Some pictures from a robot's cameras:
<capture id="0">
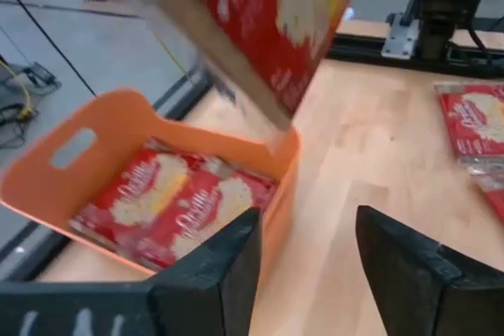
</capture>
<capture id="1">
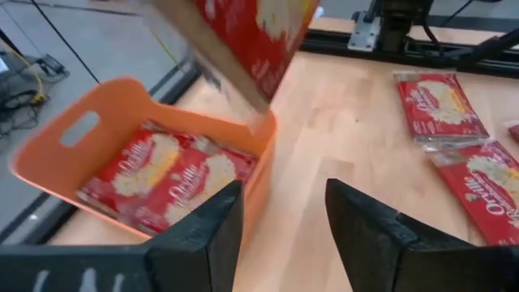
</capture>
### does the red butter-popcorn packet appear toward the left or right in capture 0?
right

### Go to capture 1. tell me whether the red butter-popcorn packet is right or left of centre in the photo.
right

